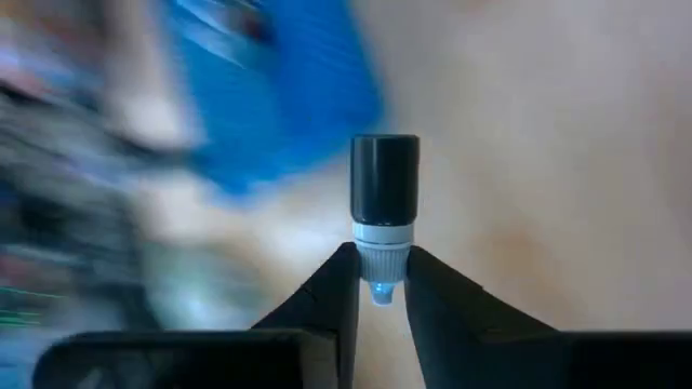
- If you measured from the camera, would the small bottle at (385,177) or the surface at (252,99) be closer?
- the small bottle at (385,177)
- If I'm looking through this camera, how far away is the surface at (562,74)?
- 5.1 inches
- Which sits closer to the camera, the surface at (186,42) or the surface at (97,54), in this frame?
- the surface at (186,42)
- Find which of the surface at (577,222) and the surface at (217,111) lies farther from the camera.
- the surface at (217,111)
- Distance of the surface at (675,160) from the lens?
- 4.4 inches
